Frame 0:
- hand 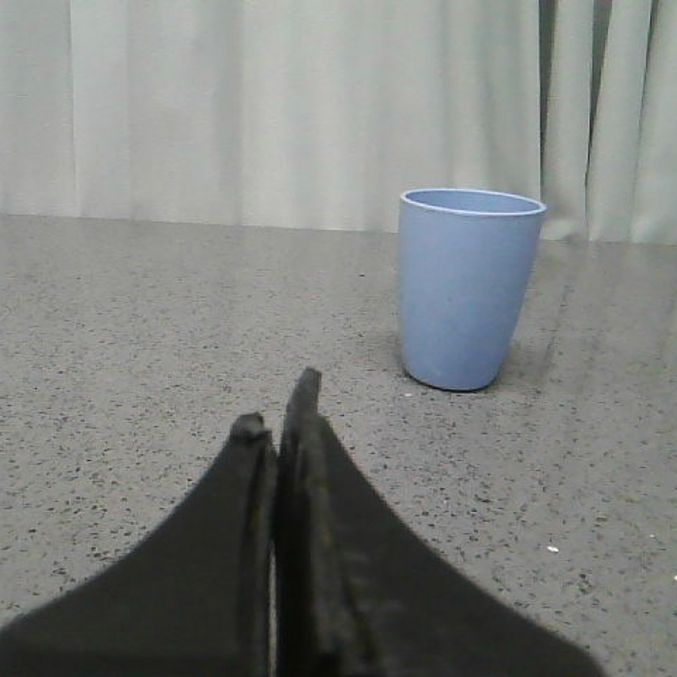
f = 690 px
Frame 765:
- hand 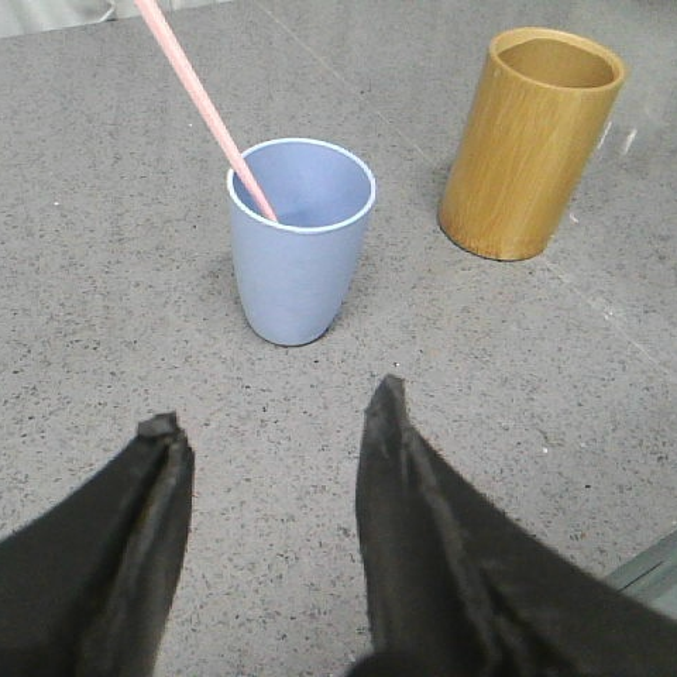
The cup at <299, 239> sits 34 centimetres from the camera.
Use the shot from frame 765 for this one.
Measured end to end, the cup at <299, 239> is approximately 12 centimetres.
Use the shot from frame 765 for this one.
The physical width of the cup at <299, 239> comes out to 7 centimetres.
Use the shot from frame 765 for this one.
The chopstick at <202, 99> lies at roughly 33 centimetres from the camera.
